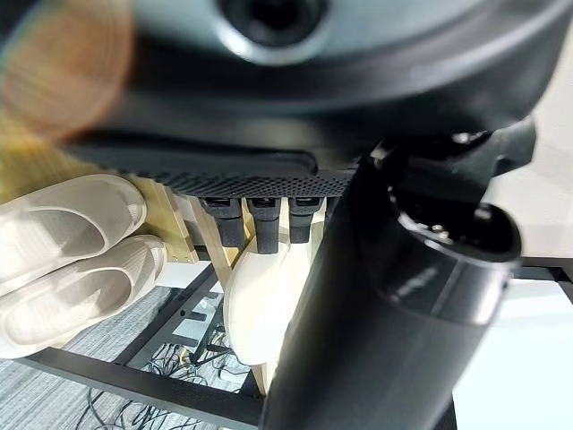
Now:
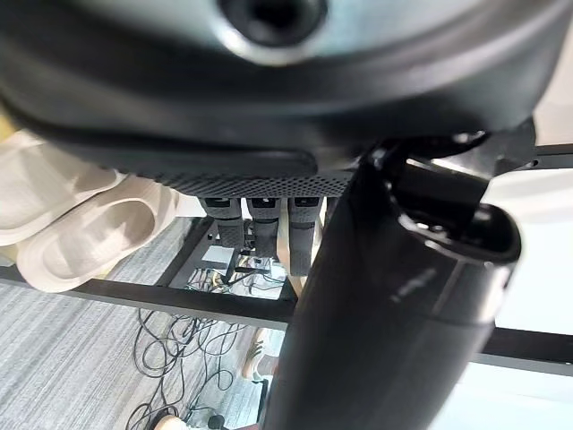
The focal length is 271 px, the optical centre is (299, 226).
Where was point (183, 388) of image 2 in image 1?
out of view
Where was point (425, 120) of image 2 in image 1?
on the gripper
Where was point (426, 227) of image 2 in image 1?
on the gripper
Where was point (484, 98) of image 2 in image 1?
on the gripper
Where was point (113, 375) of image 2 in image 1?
out of view
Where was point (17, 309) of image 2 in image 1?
out of view
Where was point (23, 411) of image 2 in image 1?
out of view
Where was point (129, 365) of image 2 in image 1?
out of view
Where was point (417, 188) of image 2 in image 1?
on the gripper
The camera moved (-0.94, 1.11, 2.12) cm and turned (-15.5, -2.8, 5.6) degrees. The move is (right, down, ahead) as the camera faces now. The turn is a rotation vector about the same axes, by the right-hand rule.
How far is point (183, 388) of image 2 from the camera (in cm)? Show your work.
Match in image 1: out of view, so can't triangulate
Estimated depth ≈ 111.8 cm
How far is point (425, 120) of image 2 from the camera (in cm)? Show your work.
Match in image 1: it moves with the camera, so can't triangulate
Estimated depth ≈ 5.1 cm
